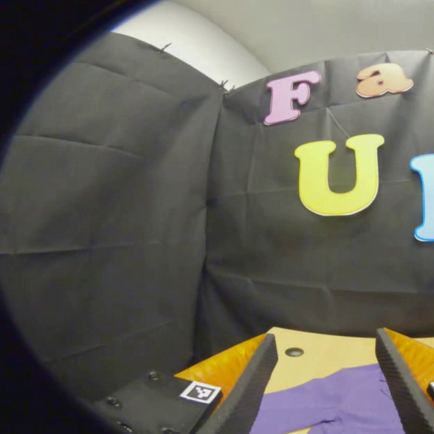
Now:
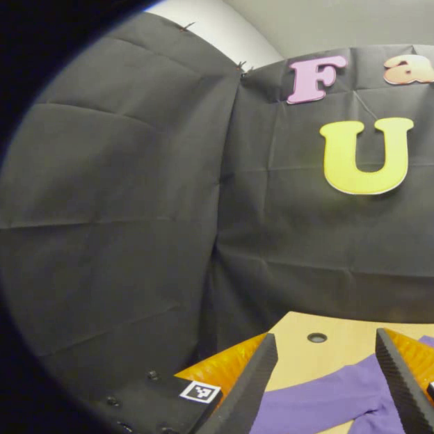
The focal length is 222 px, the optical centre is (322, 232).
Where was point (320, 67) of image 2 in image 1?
[295, 84]
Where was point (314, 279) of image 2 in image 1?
[295, 297]
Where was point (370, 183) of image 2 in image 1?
[342, 204]
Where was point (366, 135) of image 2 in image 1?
[338, 155]
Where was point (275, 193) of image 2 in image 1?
[255, 216]
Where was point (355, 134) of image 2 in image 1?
[327, 154]
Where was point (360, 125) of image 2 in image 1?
[332, 144]
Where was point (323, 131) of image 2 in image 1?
[297, 152]
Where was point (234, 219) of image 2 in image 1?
[220, 240]
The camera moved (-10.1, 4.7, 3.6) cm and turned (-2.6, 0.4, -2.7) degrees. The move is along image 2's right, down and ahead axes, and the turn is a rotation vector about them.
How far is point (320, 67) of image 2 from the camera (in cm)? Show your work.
In image 1: (295, 84)
Lens distortion: too large to triangulate
Depth ≈ 95.6 cm
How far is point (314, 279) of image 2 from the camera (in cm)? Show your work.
In image 1: (295, 297)
Lens distortion: too large to triangulate
Depth ≈ 84.7 cm
